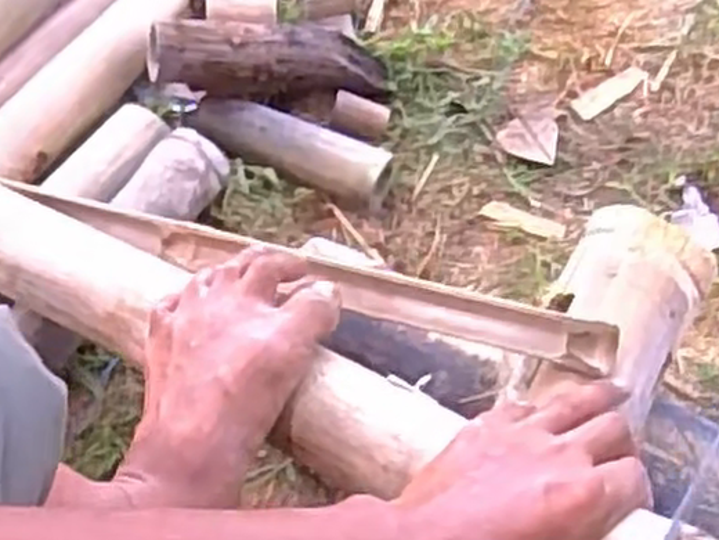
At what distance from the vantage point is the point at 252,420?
0.549 meters

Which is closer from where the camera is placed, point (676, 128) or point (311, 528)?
point (311, 528)

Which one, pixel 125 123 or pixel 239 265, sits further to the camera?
pixel 125 123

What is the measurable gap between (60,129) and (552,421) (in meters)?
0.538

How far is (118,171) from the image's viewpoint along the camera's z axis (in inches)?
33.43

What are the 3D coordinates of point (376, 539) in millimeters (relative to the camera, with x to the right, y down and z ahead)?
(8, 118, 445)

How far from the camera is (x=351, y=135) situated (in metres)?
0.906

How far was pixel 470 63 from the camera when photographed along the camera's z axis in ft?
3.207

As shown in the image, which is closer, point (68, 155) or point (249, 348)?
point (249, 348)

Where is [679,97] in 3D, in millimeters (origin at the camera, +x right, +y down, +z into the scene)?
(305, -164, 963)

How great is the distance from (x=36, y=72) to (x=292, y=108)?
0.227m

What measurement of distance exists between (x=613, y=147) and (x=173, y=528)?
65.4cm

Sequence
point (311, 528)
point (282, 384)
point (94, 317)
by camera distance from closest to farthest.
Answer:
point (311, 528)
point (282, 384)
point (94, 317)

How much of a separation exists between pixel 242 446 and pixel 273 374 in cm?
4.2

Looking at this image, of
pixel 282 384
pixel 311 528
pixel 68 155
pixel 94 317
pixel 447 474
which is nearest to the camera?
pixel 311 528

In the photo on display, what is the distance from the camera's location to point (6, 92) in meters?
0.883

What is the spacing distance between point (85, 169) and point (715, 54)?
1.987 feet

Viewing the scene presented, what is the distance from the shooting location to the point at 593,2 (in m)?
1.028

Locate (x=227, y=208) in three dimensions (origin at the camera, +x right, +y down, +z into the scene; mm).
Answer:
(-114, -53, 881)

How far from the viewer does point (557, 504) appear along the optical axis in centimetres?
47.4

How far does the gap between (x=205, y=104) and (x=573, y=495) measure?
0.552 metres

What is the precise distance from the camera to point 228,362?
1.814ft

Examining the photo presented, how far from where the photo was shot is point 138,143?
86.9cm
